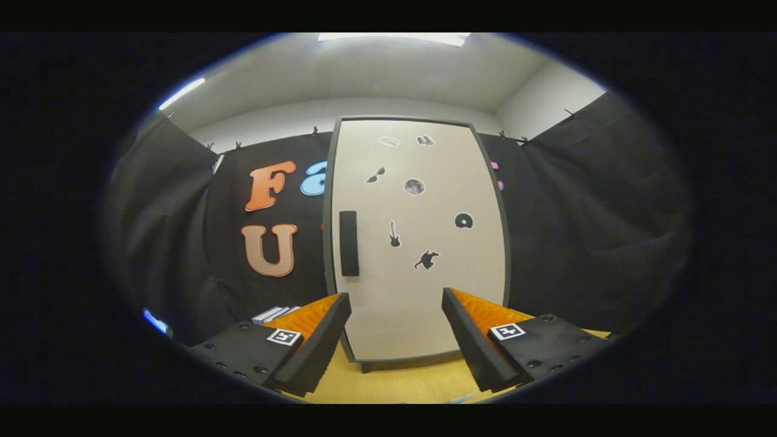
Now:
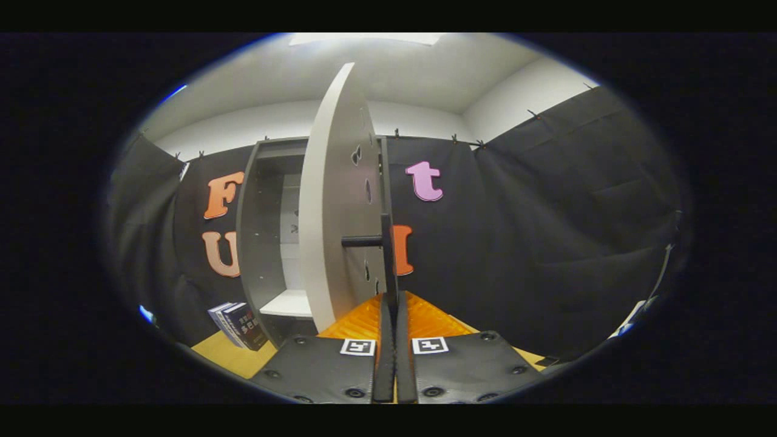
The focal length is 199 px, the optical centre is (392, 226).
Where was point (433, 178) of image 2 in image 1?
[495, 171]
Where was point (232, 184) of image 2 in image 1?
[280, 174]
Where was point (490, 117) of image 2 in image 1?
[524, 116]
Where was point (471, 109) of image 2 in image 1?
[503, 108]
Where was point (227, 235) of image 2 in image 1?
[274, 229]
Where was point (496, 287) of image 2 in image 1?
[554, 279]
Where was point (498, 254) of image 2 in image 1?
[555, 245]
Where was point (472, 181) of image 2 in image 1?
[526, 174]
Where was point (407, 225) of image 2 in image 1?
hidden
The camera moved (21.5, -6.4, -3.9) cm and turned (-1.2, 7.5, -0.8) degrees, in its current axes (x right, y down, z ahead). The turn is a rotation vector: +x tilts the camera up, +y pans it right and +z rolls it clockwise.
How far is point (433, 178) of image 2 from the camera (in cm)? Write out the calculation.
Match in image 1: (495, 171)
Lens distortion: too large to triangulate
Depth by eye ≈ 111.7 cm
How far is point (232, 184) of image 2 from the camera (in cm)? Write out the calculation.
Match in image 1: (280, 174)
Lens distortion: too large to triangulate
Depth by eye ≈ 82.6 cm
